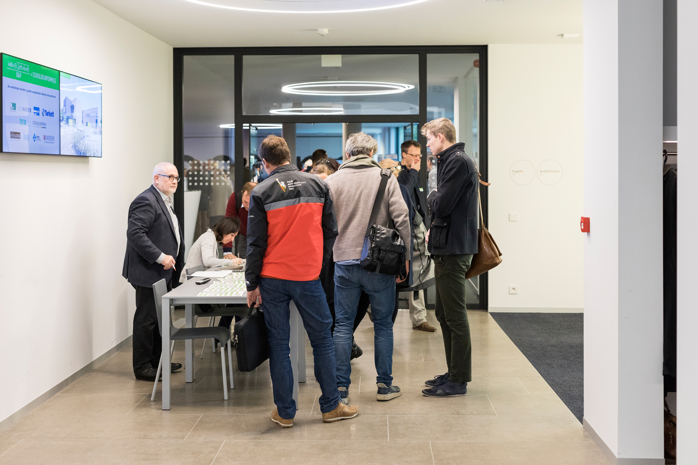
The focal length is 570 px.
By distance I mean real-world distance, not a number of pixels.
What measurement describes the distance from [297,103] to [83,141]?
280 centimetres

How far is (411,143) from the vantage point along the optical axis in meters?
4.66

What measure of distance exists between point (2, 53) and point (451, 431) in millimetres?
3480

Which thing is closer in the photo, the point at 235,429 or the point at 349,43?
the point at 235,429

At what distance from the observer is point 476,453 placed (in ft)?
9.83

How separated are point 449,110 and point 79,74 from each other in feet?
12.9

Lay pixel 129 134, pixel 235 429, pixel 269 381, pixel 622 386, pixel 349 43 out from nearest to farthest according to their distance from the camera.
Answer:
pixel 622 386 → pixel 235 429 → pixel 269 381 → pixel 129 134 → pixel 349 43

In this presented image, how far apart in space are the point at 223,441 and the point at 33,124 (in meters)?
2.39

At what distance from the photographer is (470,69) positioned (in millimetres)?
6613

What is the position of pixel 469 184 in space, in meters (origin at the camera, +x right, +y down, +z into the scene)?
(0.76, -0.30, 3.59)

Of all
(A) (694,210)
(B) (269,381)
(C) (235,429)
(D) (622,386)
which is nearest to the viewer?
(A) (694,210)

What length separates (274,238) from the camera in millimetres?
3131

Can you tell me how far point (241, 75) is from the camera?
261 inches

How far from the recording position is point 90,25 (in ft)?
15.2

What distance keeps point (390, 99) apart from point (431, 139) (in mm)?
3139

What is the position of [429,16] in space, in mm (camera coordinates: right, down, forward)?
(753, -2033, 5367)

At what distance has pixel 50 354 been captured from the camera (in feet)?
13.0

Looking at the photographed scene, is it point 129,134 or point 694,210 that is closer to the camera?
point 694,210

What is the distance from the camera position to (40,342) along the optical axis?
3.86m

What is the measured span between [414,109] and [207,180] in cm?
259

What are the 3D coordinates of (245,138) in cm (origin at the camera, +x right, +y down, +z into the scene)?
(-122, -111, 674)

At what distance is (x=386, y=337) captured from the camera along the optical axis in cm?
371

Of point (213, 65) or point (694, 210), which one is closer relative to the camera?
point (694, 210)
